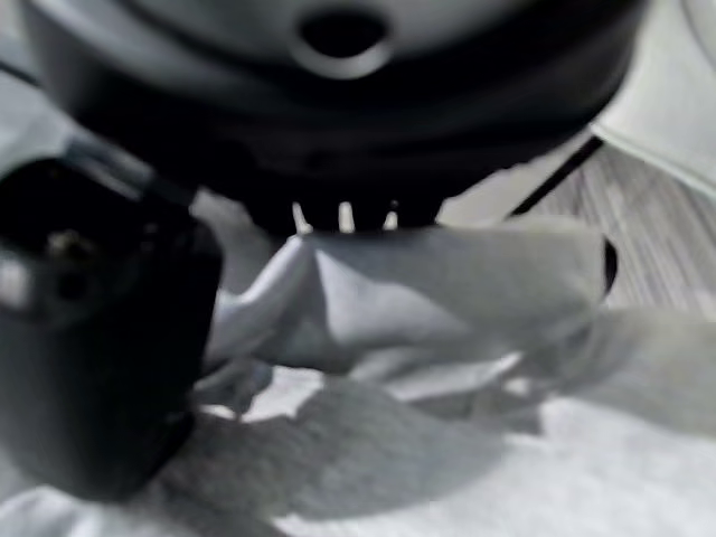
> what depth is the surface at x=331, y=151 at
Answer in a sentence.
I'd estimate 6.2 centimetres.
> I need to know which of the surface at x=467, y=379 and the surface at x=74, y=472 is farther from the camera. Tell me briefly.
The surface at x=467, y=379, by depth.
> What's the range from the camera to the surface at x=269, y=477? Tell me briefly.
Estimated at 8.1 centimetres.
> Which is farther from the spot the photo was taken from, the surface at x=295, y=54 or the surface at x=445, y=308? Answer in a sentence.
It's the surface at x=445, y=308.
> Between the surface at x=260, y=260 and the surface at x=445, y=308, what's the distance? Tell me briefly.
roughly 6.0 centimetres
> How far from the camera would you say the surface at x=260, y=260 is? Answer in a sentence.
I'd say 10.3 centimetres.
